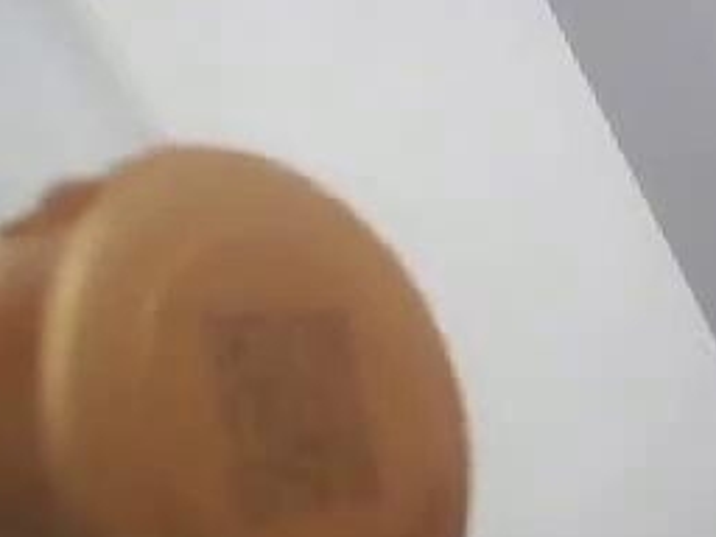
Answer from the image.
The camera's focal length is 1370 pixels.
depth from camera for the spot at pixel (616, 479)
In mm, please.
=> Roughly 572 mm.
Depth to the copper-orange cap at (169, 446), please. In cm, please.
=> The camera is 8.6 cm from the copper-orange cap at (169, 446).
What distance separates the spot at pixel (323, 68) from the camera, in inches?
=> I'd estimate 20.3 in.
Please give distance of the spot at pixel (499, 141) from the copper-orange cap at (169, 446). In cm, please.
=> ~51.4 cm
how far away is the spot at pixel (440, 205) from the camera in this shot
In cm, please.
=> Close to 54.3 cm.
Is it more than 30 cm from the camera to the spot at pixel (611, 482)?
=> yep
